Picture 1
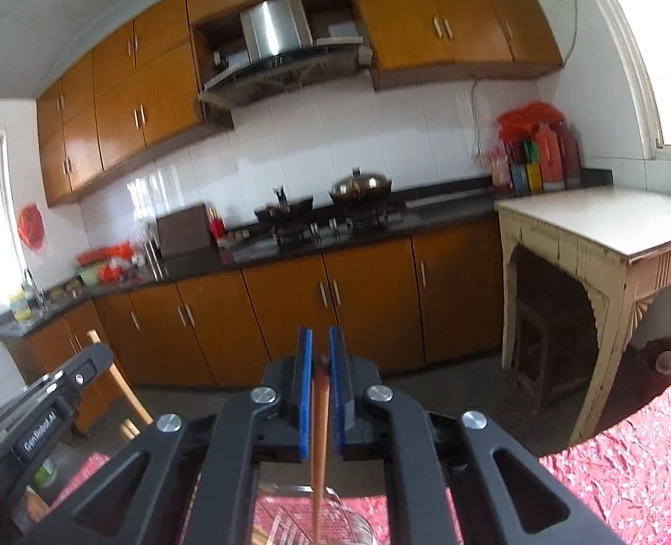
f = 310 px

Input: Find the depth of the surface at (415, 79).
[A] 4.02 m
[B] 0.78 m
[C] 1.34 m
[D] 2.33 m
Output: C
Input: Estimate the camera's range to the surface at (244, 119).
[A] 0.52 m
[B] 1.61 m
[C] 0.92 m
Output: B
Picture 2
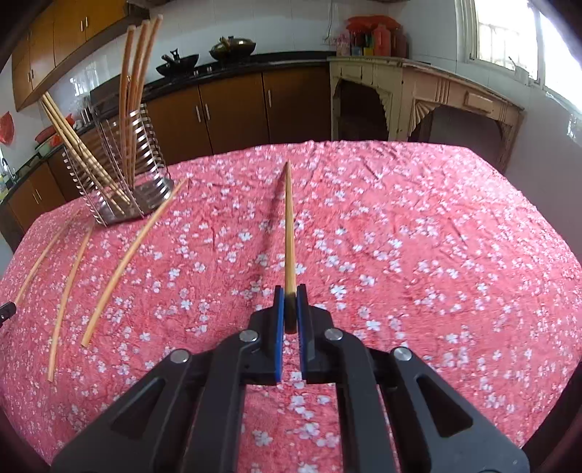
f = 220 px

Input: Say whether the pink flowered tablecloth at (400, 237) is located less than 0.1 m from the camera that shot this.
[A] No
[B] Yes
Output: A
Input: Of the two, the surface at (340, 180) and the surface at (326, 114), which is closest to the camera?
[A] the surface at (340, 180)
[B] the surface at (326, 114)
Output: A
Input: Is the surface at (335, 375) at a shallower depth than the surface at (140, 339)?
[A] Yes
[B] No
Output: A
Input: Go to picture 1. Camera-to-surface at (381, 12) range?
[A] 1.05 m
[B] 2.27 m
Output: A
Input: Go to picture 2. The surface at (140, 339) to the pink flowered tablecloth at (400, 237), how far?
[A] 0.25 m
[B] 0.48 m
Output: A
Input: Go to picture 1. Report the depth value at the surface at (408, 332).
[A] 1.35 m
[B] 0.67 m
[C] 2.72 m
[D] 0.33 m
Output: A
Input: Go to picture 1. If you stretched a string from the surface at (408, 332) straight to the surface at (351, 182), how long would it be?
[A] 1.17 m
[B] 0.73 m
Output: B
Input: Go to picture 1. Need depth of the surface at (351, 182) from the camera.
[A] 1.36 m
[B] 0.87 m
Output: A
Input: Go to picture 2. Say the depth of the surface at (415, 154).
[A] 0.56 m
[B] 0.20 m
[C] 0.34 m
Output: C
